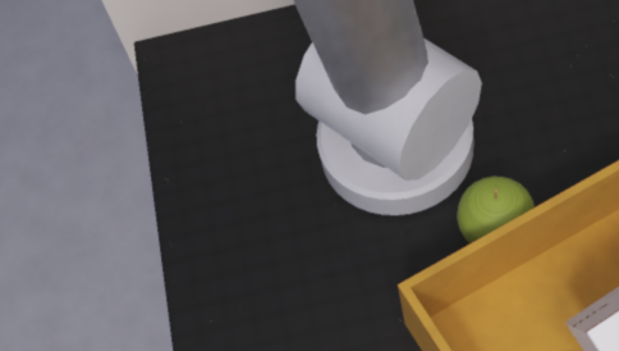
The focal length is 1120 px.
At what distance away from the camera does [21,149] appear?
213.1 cm

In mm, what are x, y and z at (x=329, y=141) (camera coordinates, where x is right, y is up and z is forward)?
(17, 29, 965)

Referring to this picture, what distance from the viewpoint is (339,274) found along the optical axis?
0.938m

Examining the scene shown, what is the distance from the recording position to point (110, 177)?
81.47 inches

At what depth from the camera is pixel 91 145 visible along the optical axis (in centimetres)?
211.2

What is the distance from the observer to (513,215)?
0.882m

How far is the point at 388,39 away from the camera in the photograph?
30.73 inches

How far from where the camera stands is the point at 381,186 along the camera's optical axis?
3.067 feet

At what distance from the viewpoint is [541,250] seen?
0.910 meters

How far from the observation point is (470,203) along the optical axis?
0.895 metres
